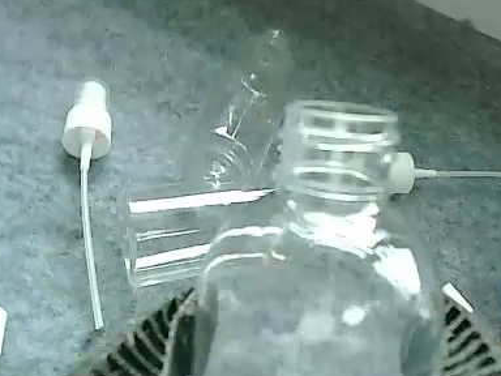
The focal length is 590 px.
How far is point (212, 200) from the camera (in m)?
0.30
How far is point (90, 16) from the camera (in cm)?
37.2
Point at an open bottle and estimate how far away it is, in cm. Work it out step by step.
Location: (330, 265)
Opposite edges: (197, 299), (439, 299)
Size in the image = 439 − 197 = 242 px
True size ≈ 4.6 cm
Depth = focal length × true size / size in the image = 590 × 4.6 / 242 = 11.2 cm
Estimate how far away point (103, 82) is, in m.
0.32
